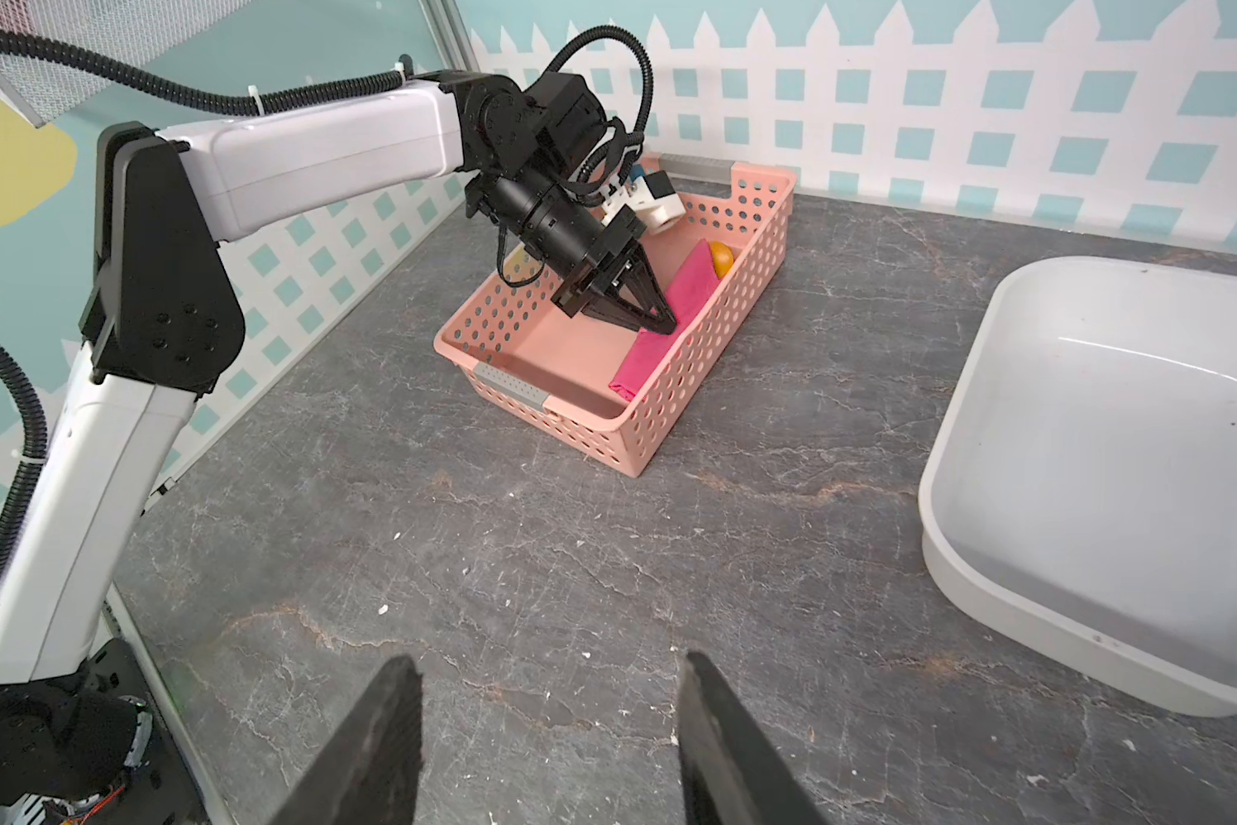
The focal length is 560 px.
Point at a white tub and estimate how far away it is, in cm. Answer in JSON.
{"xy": [1143, 460], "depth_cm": 34.2}
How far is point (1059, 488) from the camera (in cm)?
34.8
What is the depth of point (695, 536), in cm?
40.3
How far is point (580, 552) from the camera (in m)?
0.424
